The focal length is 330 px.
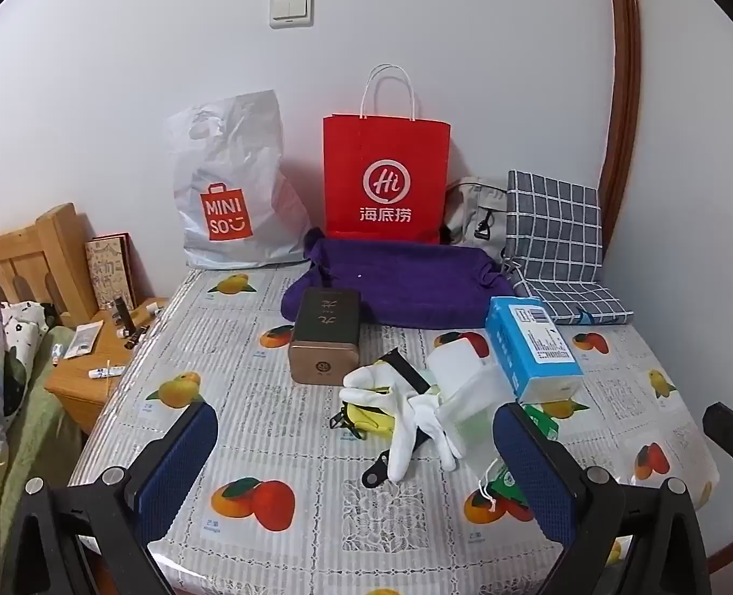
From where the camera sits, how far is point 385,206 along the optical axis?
60.0 centimetres

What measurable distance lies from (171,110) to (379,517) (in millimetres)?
827

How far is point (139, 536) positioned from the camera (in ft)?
0.148

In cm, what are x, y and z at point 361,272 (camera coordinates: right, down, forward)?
(-0.8, -4.5, 59.8)

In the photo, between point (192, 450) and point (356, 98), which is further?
point (356, 98)

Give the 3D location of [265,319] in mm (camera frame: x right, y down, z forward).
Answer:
(-153, 32, 485)

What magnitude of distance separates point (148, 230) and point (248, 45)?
1.705 ft

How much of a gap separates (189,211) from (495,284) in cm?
56.1

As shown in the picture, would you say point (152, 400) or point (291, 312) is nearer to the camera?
point (152, 400)

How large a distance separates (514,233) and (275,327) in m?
0.447

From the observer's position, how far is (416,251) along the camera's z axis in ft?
2.083

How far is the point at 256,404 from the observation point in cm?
35.7

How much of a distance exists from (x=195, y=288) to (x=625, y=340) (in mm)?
808

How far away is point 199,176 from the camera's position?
468mm

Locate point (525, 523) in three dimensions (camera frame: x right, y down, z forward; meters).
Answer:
(0.159, 0.220, 0.241)

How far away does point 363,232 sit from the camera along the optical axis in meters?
0.630

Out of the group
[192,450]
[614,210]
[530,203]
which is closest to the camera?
[192,450]

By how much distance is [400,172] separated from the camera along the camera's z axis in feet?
1.852

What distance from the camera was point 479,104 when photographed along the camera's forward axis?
59.9 centimetres

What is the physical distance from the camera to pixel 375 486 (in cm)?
28.2

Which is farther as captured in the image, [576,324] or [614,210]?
[614,210]

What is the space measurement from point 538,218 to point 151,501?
2.169ft

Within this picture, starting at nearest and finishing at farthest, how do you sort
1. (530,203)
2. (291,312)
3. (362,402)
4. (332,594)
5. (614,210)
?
(332,594) < (362,402) < (291,312) < (530,203) < (614,210)
